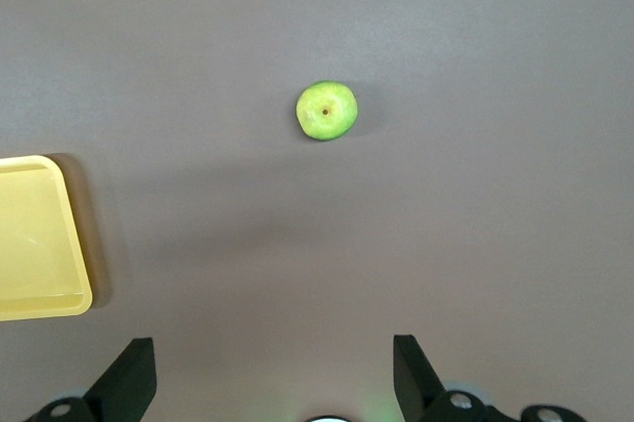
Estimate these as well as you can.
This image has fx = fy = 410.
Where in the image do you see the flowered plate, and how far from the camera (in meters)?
not visible
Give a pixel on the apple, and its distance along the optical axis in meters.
column 327, row 110, 0.521 metres
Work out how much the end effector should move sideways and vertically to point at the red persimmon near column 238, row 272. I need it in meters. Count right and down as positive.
not in view
